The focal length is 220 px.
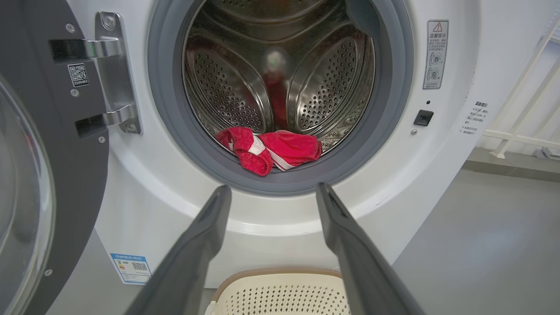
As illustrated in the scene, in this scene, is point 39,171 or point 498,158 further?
point 498,158

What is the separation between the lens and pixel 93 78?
0.205 meters

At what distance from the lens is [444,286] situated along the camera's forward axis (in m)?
0.568

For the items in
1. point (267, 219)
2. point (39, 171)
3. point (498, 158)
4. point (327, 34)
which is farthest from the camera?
point (498, 158)

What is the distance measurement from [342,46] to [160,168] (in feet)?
1.541

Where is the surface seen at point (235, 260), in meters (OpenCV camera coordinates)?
(-0.083, 0.206, 0.411)

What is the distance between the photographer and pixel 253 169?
0.367 metres

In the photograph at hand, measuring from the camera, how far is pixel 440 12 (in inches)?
8.93

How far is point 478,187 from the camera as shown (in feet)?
3.487

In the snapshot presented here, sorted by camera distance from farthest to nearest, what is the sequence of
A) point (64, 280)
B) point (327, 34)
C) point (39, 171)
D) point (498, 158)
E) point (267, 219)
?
point (498, 158), point (327, 34), point (267, 219), point (64, 280), point (39, 171)

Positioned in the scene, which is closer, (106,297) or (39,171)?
(39,171)

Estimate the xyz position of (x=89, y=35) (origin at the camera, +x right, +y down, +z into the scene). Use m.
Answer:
(-0.200, -0.125, 0.215)

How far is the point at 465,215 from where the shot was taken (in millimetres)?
855

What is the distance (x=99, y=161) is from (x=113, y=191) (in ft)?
0.323

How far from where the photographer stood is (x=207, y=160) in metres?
0.314

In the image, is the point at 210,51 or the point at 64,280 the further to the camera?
the point at 210,51

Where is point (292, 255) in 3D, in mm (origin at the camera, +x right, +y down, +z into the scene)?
(26, 198, 414)

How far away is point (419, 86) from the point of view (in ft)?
0.890

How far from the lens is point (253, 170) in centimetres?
36.7

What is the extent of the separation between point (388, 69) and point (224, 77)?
1.293 feet

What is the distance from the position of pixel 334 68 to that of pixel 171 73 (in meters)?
0.409

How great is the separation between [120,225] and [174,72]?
272 mm

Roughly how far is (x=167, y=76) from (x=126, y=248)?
327mm
